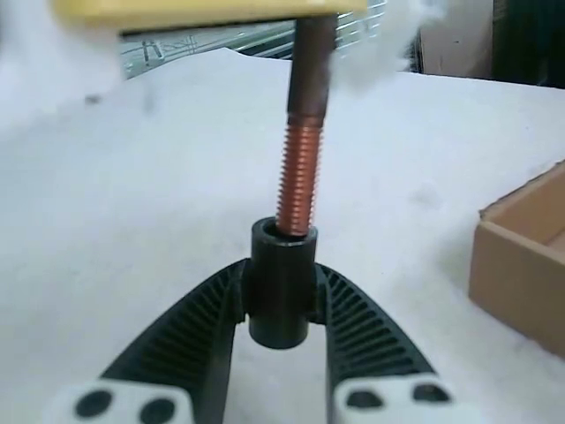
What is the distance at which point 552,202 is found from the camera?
182 mm

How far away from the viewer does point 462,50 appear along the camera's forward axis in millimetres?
1001

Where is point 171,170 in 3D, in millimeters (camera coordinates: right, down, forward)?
(-97, -34, 319)

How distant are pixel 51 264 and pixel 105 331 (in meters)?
0.077

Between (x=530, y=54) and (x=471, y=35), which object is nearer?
(x=471, y=35)

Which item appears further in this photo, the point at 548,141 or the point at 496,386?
the point at 548,141

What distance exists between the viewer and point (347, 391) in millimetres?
73

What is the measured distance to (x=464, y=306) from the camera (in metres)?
0.171

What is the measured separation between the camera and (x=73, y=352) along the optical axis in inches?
6.97

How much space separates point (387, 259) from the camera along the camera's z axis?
0.664 feet

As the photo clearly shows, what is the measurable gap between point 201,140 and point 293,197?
0.914 feet

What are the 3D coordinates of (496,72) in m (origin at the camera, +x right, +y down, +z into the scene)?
(0.593, -0.405, 1.162)

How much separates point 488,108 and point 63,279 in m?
0.343

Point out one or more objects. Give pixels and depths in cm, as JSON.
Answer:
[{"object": "bolt", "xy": [300, 159], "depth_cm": 9.8}, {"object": "sleeve", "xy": [281, 260], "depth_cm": 10.8}]

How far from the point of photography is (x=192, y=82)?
1.744ft

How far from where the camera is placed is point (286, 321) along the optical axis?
0.115 meters

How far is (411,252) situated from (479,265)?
5.0 cm

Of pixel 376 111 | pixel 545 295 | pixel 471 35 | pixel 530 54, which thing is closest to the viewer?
pixel 545 295
